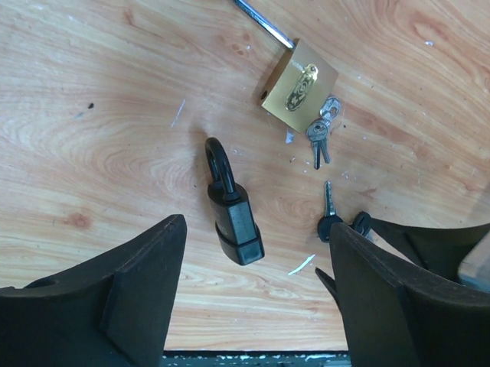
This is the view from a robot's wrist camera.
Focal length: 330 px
- On a slide of this picture viewed from its printed side, which way from the key seen at (318, 129) is the black padlock, left or right? Format: JSON
- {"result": "left"}
- Sweeping a ruler's edge top-to-bottom across the picture, which object does it meet first, the black padlock or the key seen at (318, 129)? Format: JSON
- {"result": "the key"}
- To set a cup at the far left of the pair in the image, next to which object should it go, the black padlock or the key seen at (318, 129)? Format: JSON
- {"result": "the black padlock"}
